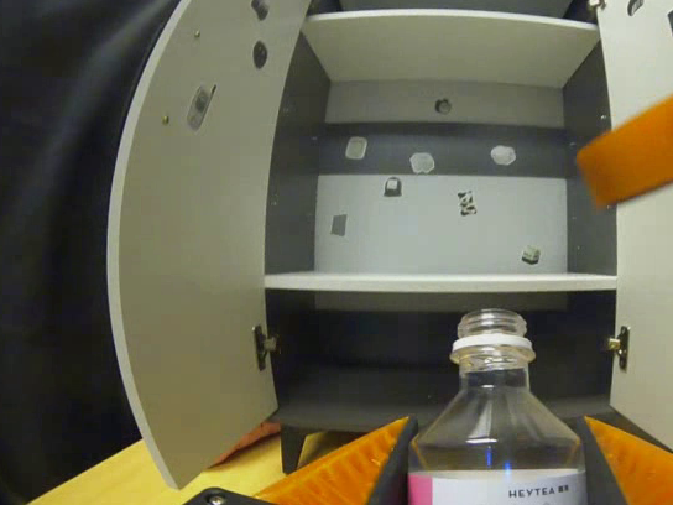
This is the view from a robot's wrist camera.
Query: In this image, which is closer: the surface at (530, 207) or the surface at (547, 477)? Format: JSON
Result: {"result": "surface at (547, 477)"}
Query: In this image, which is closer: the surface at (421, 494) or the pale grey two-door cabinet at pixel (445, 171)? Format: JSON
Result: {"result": "surface at (421, 494)"}
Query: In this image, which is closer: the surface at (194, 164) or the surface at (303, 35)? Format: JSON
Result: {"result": "surface at (194, 164)"}
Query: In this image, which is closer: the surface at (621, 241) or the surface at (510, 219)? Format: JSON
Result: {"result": "surface at (621, 241)"}
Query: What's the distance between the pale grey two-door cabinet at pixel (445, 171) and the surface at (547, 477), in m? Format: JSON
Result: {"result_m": 0.681}
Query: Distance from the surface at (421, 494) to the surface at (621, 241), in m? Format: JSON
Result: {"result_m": 0.418}
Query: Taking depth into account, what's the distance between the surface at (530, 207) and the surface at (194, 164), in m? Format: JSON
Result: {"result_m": 0.578}
